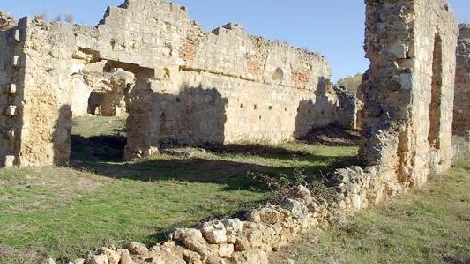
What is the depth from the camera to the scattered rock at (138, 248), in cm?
450.4
